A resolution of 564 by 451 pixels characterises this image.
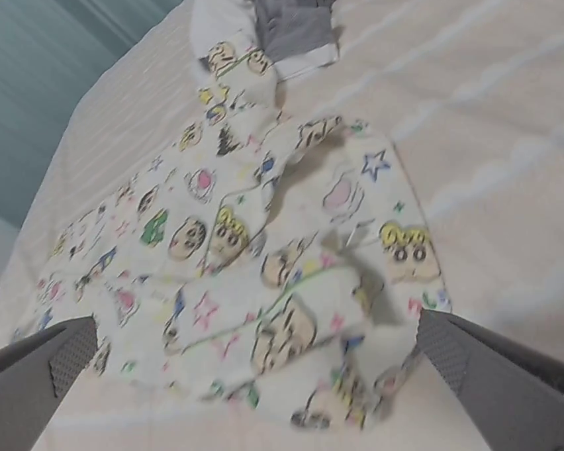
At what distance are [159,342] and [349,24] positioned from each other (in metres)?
0.405

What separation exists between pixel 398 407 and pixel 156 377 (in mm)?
200

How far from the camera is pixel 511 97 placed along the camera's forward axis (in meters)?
0.211

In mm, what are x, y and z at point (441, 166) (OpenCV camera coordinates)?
(112, -37, 228)

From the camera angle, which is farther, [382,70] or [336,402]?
[382,70]

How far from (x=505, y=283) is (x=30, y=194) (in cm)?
246.3

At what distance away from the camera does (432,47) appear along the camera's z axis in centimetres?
27.6

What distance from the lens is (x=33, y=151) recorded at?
1669mm

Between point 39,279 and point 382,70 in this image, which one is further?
point 39,279

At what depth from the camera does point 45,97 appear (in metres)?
1.447

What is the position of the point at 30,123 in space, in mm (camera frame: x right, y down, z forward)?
(-1386, -507, 1532)

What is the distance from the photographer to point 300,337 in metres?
0.183

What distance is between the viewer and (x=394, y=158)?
246 millimetres

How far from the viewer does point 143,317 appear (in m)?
0.323

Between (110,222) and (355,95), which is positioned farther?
(110,222)

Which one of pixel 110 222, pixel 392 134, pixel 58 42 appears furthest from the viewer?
pixel 58 42

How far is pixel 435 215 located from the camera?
21.6 cm

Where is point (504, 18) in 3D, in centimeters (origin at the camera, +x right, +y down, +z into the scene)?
(20.1, -16.8, 23.6)

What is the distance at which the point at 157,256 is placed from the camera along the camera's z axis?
365 millimetres

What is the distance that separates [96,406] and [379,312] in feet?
0.980

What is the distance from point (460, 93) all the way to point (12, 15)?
1810mm

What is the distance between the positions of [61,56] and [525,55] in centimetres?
179.3

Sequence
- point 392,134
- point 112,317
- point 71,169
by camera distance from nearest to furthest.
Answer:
point 392,134 → point 112,317 → point 71,169
